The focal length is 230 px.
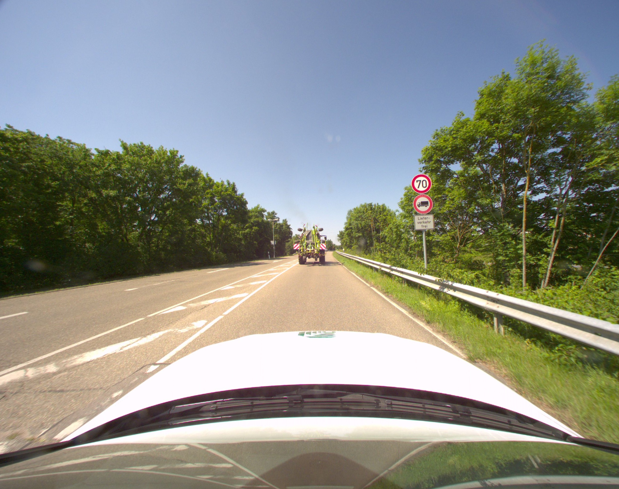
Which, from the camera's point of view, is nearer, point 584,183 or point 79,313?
point 79,313

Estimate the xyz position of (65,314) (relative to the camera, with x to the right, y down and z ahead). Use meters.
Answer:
(-6.10, 1.73, 5.69)

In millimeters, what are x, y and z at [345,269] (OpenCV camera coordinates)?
(2007, 1664, 14872)

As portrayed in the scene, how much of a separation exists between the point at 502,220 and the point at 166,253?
25.6 metres

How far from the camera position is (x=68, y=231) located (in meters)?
14.8

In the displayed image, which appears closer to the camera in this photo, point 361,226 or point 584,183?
point 584,183

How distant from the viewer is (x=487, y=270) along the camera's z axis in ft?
46.9

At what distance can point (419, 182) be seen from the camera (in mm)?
7063

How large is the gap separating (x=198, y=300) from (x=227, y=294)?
1014 mm

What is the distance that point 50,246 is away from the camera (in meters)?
13.5

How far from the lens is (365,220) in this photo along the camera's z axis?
35.9 meters

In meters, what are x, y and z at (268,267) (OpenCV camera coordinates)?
(-3.53, 1.84, 17.83)

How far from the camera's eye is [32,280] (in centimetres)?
1281

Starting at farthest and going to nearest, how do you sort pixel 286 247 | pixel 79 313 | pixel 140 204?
1. pixel 286 247
2. pixel 140 204
3. pixel 79 313

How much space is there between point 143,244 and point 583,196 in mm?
27782

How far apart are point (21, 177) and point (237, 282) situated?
12.5 m

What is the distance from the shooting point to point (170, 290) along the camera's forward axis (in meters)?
8.56

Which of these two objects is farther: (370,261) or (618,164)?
(370,261)

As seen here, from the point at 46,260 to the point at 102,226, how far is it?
5862 mm

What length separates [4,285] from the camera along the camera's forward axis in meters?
12.3

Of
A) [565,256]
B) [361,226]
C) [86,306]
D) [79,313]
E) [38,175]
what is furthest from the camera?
[361,226]

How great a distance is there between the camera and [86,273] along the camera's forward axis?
51.7 ft

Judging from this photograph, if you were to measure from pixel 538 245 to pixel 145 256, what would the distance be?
25.8 meters
